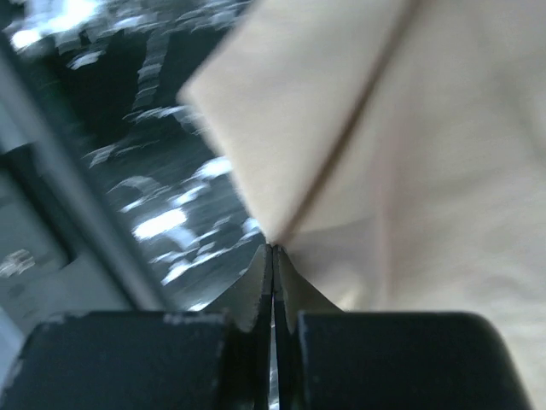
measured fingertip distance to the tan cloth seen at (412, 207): 6 centimeters
